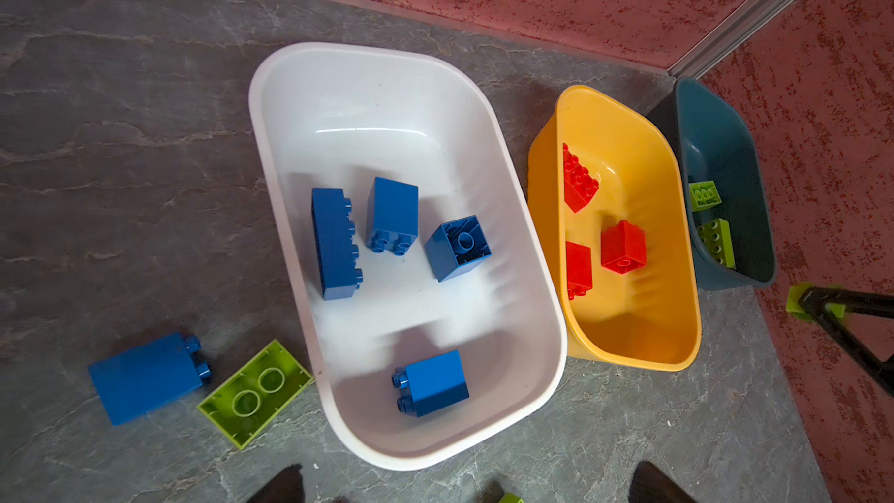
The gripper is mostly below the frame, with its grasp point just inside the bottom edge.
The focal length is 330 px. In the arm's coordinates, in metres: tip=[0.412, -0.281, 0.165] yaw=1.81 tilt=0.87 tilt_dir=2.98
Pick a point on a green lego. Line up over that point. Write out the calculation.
Green lego: at (243, 404)
Where the gripper would land: (391, 451)
Gap right in the image ≈ -0.074 m
Gap up in the image ≈ 0.021 m
Image right, in the arm's axes = (cos(yaw), sin(yaw)) = (cos(1.81), sin(1.81)) = (-0.237, 0.972)
Image up, in the arm's axes = (-sin(yaw), cos(yaw)) = (-0.972, -0.237)
Move = gap right · image right + gap up · image up = -0.074 · (-0.237, 0.972) + 0.021 · (-0.972, -0.237) = (-0.003, -0.077) m
Goal = tip + move = (0.412, -0.281) + (-0.003, -0.077) = (0.409, -0.358) m
Length of the move = √((-0.003)² + (-0.077)²) = 0.077 m
Lined up to begin with (within 0.02 m)? 0.077 ≥ 0.02, so no
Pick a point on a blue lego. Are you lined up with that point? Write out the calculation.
Blue lego: at (151, 374)
Where the gripper would land: (391, 451)
Gap right in the image ≈ -0.118 m
Gap up in the image ≈ 0.036 m
Image right, in the arm's axes = (cos(yaw), sin(yaw)) = (cos(1.81), sin(1.81)) = (-0.237, 0.972)
Image up, in the arm's axes = (-sin(yaw), cos(yaw)) = (-0.972, -0.237)
Move = gap right · image right + gap up · image up = -0.118 · (-0.237, 0.972) + 0.036 · (-0.972, -0.237) = (-0.007, -0.123) m
Goal = tip + move = (0.412, -0.281) + (-0.007, -0.123) = (0.405, -0.404) m
Length of the move = √((-0.007)² + (-0.123)²) = 0.123 m
Lined up (within 0.02 m)? 0.123 ≥ 0.02, so no
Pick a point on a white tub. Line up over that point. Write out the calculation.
White tub: at (358, 113)
Where the gripper would land: (391, 451)
Gap right in the image ≈ -0.032 m
Gap up in the image ≈ 0.223 m
Image right, in the arm's axes = (cos(yaw), sin(yaw)) = (cos(1.81), sin(1.81)) = (-0.237, 0.972)
Image up, in the arm's axes = (-sin(yaw), cos(yaw)) = (-0.972, -0.237)
Move = gap right · image right + gap up · image up = -0.032 · (-0.237, 0.972) + 0.223 · (-0.972, -0.237) = (-0.209, -0.084) m
Goal = tip + move = (0.412, -0.281) + (-0.209, -0.084) = (0.203, -0.365) m
Length of the move = √((-0.209)² + (-0.084)²) = 0.225 m
Lined up to begin with (within 0.02 m)? 0.225 ≥ 0.02, so no
